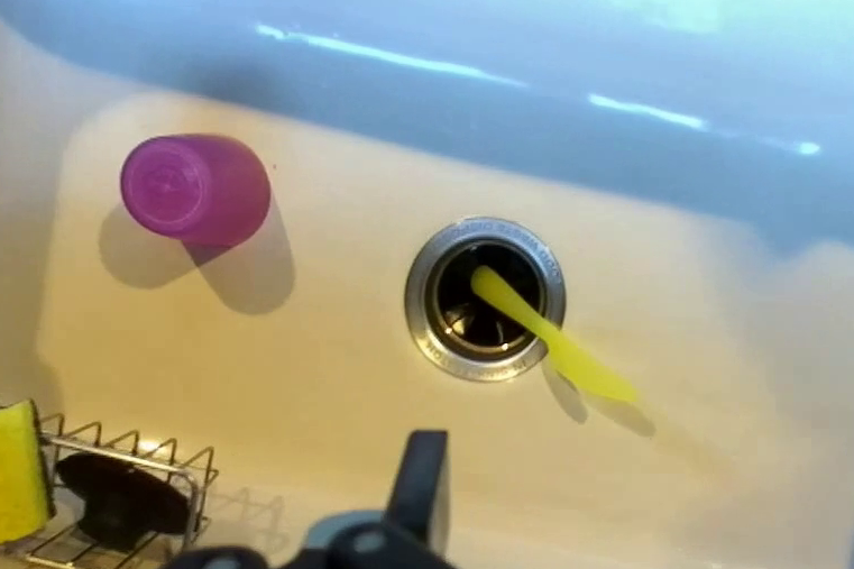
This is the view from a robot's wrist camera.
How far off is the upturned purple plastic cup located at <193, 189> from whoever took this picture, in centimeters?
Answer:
The depth is 47.7cm.
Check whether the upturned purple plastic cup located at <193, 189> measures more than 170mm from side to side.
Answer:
no
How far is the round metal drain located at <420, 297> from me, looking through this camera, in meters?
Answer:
It's 0.579m away.
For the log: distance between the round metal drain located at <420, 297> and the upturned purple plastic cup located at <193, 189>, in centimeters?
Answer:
approx 16.6cm
